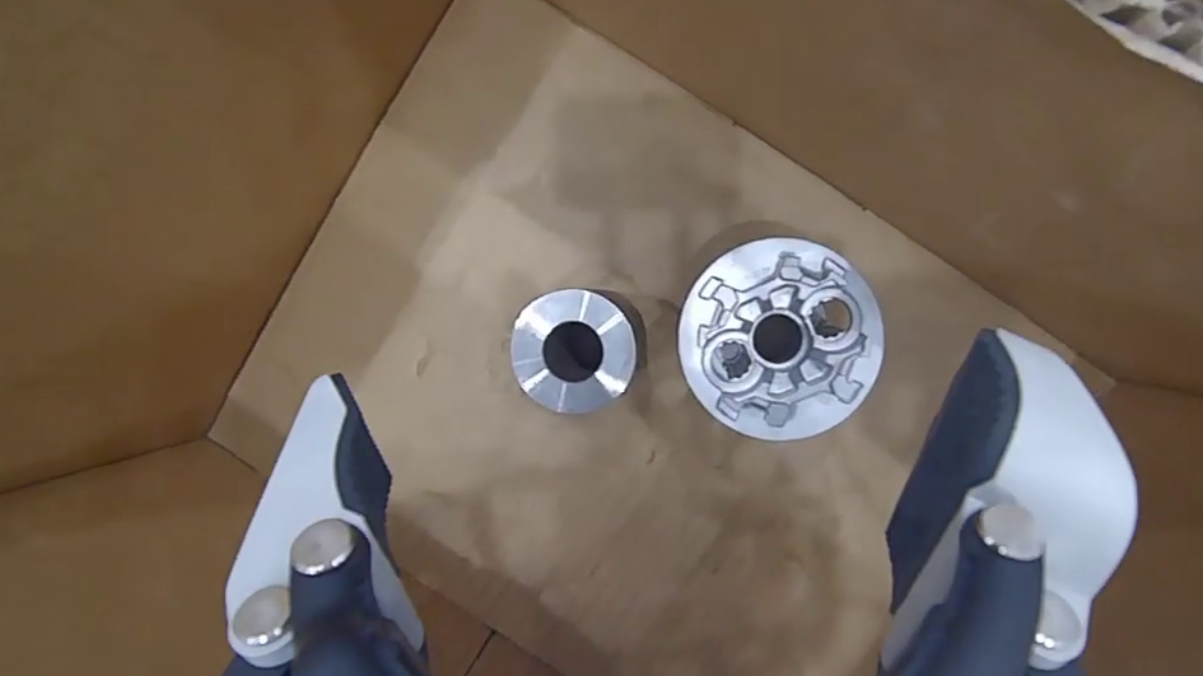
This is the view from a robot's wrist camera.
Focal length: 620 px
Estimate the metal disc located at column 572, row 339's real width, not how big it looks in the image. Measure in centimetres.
3.7 cm
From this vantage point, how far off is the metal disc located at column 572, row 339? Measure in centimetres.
18.6 cm
